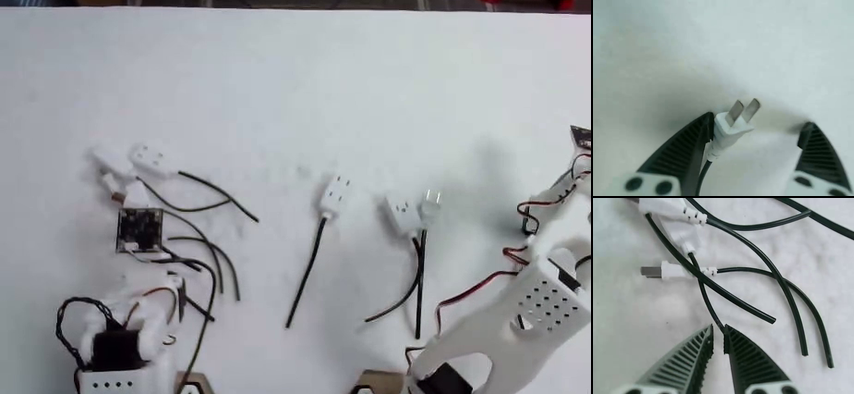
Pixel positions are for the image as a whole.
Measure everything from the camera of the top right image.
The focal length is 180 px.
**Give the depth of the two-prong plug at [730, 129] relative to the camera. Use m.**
0.115 m

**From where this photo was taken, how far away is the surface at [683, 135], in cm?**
10.4 cm

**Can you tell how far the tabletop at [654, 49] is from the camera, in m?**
0.112 m

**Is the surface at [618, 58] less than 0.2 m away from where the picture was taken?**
yes

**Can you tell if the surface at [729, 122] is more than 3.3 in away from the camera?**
yes

